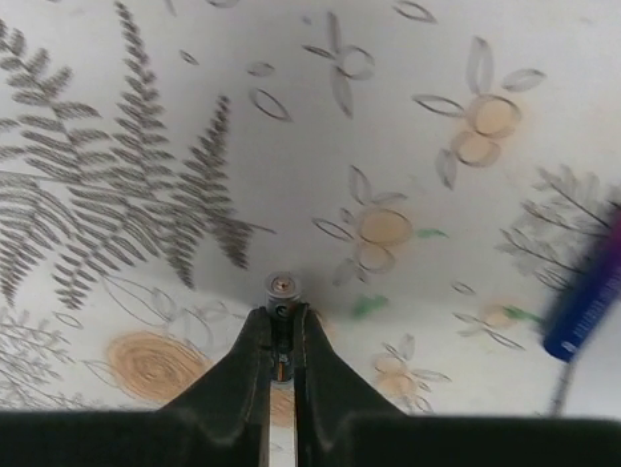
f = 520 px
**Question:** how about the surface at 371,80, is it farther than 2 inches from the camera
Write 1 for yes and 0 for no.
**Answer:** 1

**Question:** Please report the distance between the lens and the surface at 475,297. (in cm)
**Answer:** about 14.1 centimeters

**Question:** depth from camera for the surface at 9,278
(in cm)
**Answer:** about 16.2 centimeters

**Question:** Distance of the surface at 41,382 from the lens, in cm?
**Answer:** about 19.3 centimeters

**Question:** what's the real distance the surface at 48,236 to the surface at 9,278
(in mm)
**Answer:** about 27 millimeters

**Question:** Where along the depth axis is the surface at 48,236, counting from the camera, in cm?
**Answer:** about 14.9 centimeters

